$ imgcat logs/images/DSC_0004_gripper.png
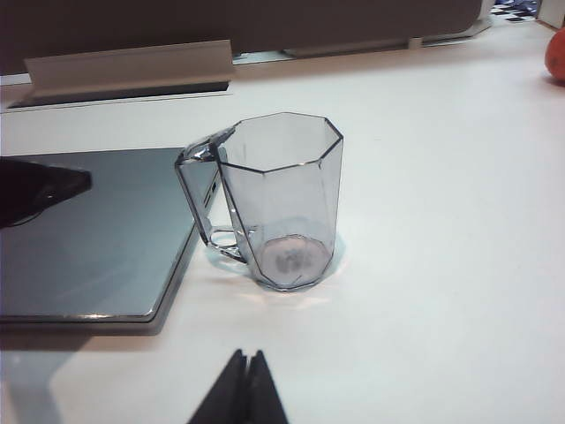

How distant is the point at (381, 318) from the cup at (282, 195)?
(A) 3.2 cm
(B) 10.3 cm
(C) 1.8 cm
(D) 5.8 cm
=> (B) 10.3 cm
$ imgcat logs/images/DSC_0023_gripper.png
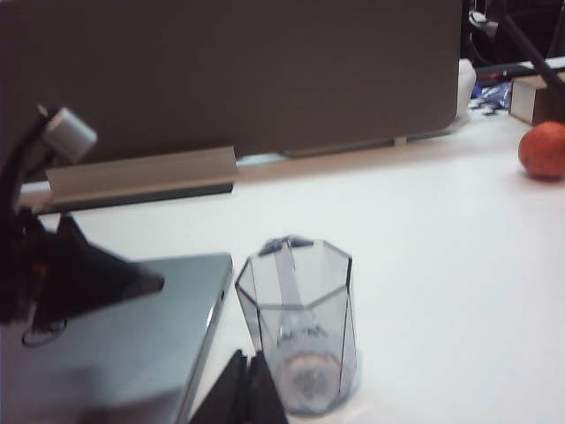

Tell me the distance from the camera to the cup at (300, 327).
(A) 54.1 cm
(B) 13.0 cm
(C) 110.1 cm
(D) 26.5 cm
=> (D) 26.5 cm
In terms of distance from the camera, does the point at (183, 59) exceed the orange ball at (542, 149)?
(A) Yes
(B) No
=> (A) Yes
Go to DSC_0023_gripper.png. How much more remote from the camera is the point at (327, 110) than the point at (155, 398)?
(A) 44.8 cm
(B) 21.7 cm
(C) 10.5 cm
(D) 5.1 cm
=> (A) 44.8 cm
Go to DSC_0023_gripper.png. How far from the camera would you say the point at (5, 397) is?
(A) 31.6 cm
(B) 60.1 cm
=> (A) 31.6 cm
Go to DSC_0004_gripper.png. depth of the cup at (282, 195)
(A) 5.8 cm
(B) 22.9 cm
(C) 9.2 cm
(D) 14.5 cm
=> (B) 22.9 cm
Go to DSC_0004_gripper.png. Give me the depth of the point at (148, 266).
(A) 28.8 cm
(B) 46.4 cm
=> (A) 28.8 cm
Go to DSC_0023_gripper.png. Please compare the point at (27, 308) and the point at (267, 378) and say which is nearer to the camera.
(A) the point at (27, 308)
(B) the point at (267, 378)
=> (B) the point at (267, 378)
